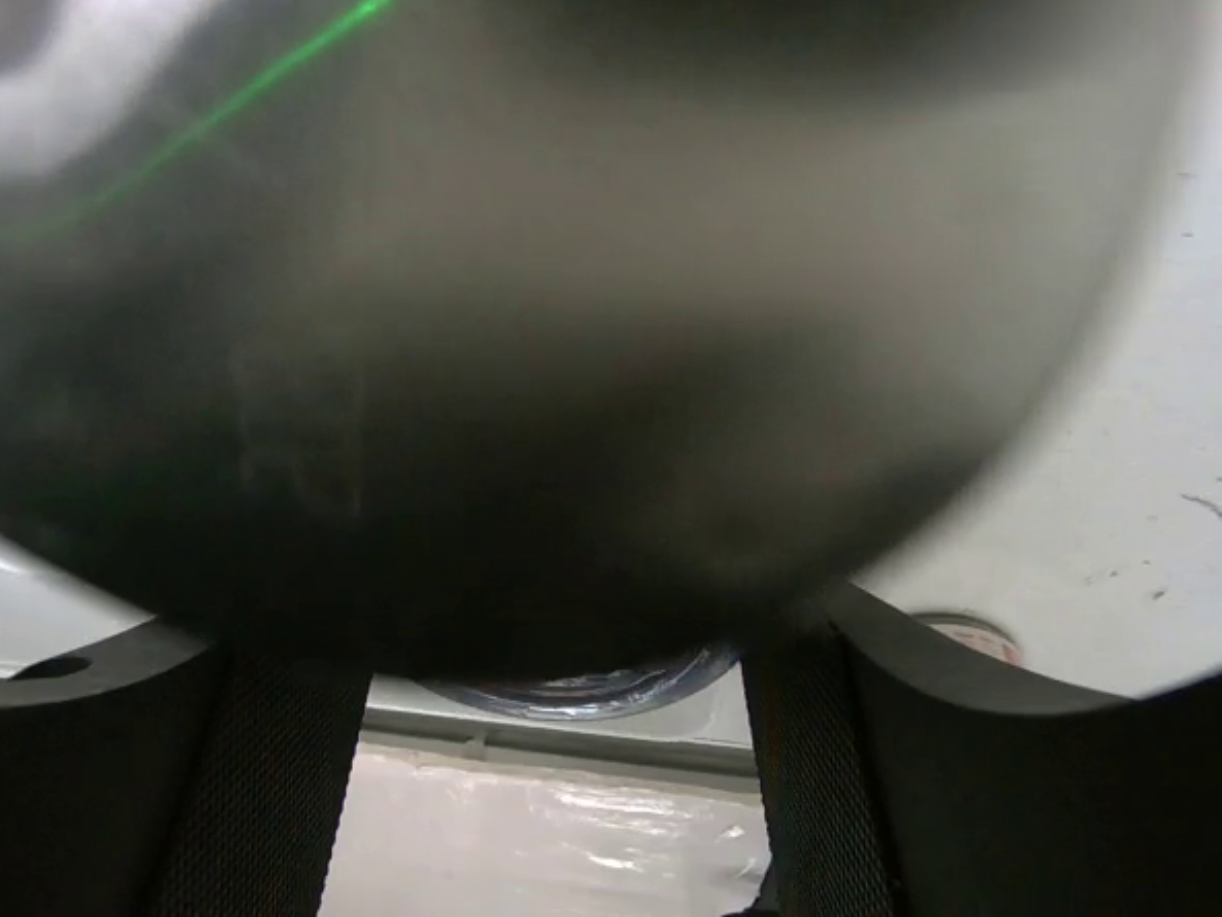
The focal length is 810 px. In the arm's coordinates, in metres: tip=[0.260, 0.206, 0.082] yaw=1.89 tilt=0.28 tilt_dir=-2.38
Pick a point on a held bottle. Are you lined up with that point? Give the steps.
Held bottle: pixel (555, 341)
Going straight down, the gripper lands at: (605, 346)
Error right in the picture ≈ -0.012 m
Error up in the picture ≈ 0.001 m
Picture right, in the arm's axes = (cos(yaw), sin(yaw)) = (cos(1.89), sin(1.89)) = (-0.314, 0.949)
Picture up, in the arm's axes = (-sin(yaw), cos(yaw)) = (-0.949, -0.314)
Move = error right × picture right + error up × picture up = -0.012 × (-0.314, 0.949) + 0.001 × (-0.949, -0.314) = (0.003, -0.012) m
Target = tip + move = (0.260, 0.206) + (0.003, -0.012) = (0.263, 0.194) m
Length of the move = √(0.003² + (-0.012)²) = 0.012 m
Lined up (within 0.02 m)? 0.012 < 0.02, so yes
